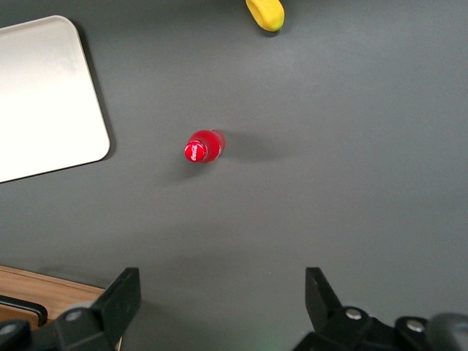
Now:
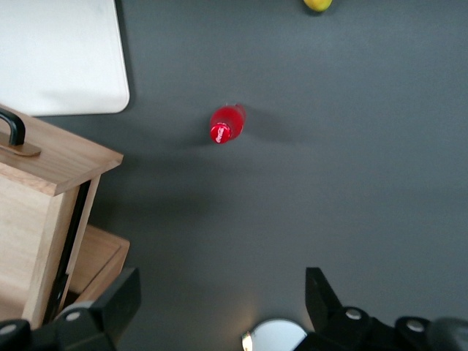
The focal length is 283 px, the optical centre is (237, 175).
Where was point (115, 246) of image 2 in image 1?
hidden
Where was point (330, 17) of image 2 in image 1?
[286, 35]
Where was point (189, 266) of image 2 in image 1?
[196, 311]
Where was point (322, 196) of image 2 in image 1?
[319, 208]
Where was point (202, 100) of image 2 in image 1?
[181, 133]
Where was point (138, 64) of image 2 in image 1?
[114, 111]
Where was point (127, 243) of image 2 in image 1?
hidden
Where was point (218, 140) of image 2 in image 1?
[193, 158]
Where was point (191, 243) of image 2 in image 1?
[194, 284]
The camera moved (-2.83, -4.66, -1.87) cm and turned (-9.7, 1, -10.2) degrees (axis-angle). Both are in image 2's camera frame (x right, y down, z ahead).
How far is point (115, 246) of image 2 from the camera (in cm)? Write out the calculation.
Same point in image 1: hidden, so can't triangulate
Estimated depth ≈ 62.8 cm
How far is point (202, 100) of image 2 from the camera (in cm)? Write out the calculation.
Same point in image 1: (181, 133)
Lens distortion: small
With the camera's turn undone = (181, 133) rotated by (9.7, -1, 10.2) degrees = (186, 72)
Disparity in y = 72 - 100 = -28 px
Pixels from centre = 72 - 175 = -103 px
Depth = (focal length · move down - pixels from centre · move ahead) / disparity = (283 · (-4.66) - (-103) · (-1.87)) / (-28) = (-1318.78 - 192.61) / (-28) = -1511.39 / (-28) = 54.0 cm
